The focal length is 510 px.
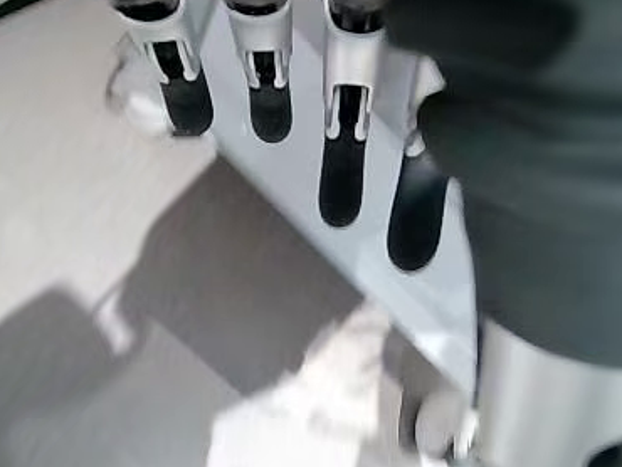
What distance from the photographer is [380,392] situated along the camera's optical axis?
26.35 inches

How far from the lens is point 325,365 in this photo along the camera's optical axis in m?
0.648

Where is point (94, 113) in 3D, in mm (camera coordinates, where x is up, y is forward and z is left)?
(143, 625, 259)

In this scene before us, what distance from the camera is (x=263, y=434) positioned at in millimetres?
588

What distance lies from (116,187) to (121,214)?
33 mm

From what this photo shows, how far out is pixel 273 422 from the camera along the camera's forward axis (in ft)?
1.960

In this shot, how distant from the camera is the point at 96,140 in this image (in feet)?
2.021

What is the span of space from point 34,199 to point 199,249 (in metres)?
0.185

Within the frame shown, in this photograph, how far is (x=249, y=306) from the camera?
24.84 inches

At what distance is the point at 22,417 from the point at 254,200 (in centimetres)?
35.8

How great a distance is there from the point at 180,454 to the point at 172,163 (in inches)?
13.55

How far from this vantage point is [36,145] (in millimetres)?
584

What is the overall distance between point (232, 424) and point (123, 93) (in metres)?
0.418

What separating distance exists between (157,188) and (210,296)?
14.7cm

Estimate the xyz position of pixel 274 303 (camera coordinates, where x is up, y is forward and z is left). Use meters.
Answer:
(-0.088, 0.645, 0.046)

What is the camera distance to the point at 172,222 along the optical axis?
2.037ft

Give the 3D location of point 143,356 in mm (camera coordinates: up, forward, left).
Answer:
(-137, 561, 187)

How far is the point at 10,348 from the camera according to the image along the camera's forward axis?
512 mm
